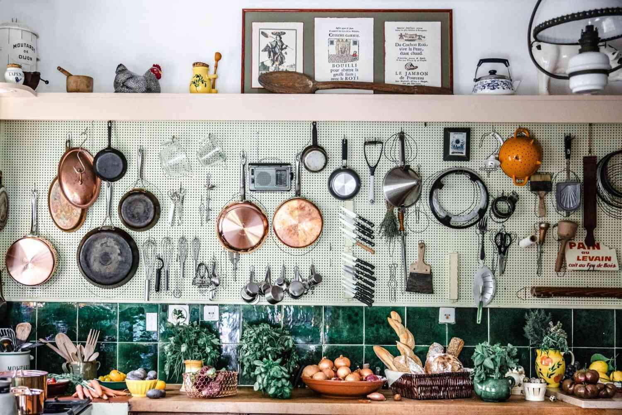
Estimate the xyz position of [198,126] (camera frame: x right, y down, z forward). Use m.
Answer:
(-0.66, -0.48, 3.64)

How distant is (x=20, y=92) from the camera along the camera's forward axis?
3426 mm

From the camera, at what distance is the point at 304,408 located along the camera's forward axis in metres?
3.05

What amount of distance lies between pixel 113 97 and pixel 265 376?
175 cm

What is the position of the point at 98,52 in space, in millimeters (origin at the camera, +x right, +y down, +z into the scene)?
(-1271, -925, 3707)

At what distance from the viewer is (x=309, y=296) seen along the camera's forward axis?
357cm

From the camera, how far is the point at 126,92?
351 centimetres

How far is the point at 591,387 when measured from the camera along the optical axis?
304 centimetres

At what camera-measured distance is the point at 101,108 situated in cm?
349

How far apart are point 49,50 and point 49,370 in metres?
1.88

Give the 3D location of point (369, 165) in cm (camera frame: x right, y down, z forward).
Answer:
(34, -25, 361)

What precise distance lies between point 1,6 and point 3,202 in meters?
1.19

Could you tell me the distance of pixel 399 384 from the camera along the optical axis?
3.18m

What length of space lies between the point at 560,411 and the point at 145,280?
231 centimetres

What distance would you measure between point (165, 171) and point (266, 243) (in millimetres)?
727

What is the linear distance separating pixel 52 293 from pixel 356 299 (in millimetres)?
1756

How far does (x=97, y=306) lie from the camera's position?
3.58m

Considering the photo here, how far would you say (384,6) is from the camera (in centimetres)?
370
